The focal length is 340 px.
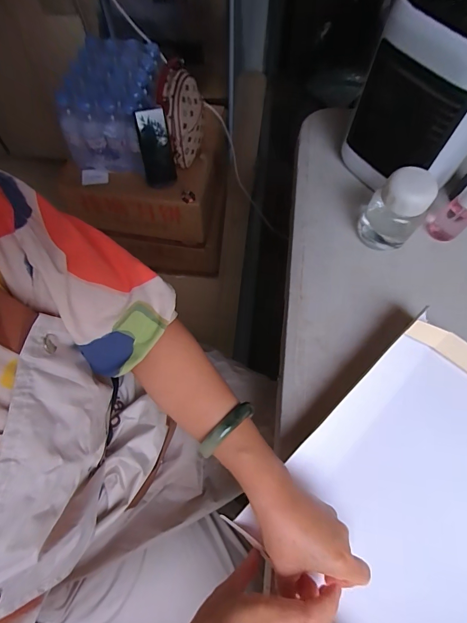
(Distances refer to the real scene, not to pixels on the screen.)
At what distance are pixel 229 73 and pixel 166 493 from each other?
1270 mm

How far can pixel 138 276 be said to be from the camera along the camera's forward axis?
313mm

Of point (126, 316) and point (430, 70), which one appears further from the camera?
point (430, 70)

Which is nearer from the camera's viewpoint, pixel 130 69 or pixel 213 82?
pixel 130 69

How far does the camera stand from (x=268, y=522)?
0.282 meters

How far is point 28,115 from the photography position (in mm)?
1240

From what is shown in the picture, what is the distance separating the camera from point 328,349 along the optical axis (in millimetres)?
450

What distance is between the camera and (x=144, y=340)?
0.322m

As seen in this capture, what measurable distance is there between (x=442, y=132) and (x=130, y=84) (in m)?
0.831

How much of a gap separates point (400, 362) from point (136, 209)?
0.813m

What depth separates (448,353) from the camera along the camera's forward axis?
0.428 metres

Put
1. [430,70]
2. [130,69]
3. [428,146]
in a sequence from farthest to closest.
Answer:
[130,69] > [428,146] > [430,70]

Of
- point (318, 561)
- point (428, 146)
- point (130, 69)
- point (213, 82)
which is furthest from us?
point (213, 82)

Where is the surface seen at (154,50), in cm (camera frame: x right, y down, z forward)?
(-22.3, -72.6, 98.6)

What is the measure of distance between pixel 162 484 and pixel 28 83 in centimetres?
135.2

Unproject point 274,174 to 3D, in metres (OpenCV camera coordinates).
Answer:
(0.168, -0.564, 1.445)

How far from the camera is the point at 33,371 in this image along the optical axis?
0.779ft

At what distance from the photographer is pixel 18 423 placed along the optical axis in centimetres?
22.2

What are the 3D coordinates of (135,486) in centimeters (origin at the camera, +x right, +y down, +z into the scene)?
(-11.8, 20.9, 39.0)

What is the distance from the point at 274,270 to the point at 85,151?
853mm

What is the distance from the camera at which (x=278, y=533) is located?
0.278 meters

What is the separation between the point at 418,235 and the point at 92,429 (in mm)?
526

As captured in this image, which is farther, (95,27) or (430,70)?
(95,27)
